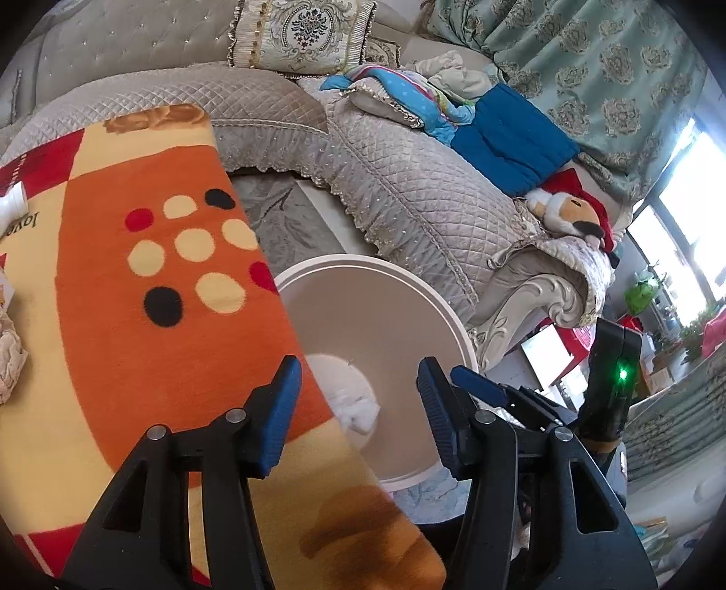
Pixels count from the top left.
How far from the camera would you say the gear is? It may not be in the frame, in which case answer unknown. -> unknown
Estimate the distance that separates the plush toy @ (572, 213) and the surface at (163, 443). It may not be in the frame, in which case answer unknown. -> 103 cm
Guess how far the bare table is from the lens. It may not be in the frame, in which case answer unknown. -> unknown
